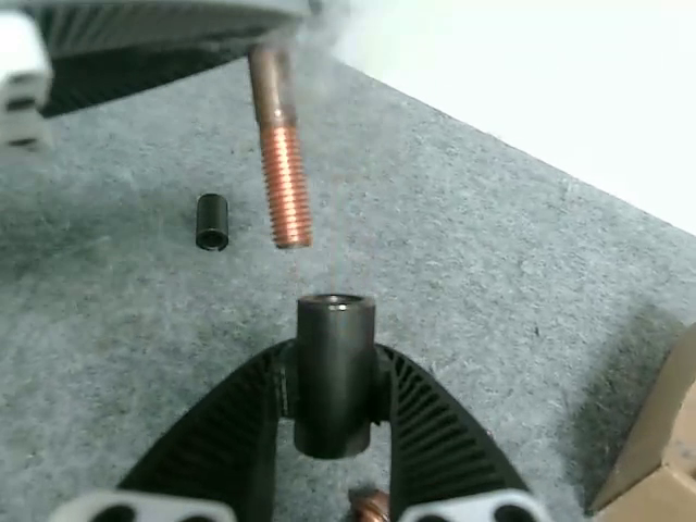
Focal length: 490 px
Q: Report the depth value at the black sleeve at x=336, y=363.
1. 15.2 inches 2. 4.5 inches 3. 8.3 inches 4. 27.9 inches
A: 2
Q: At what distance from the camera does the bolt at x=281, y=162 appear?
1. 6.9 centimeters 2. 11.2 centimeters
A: 2
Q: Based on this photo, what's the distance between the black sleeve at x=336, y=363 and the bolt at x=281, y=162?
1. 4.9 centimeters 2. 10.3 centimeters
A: 1
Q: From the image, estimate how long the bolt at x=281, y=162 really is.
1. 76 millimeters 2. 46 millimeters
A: 2
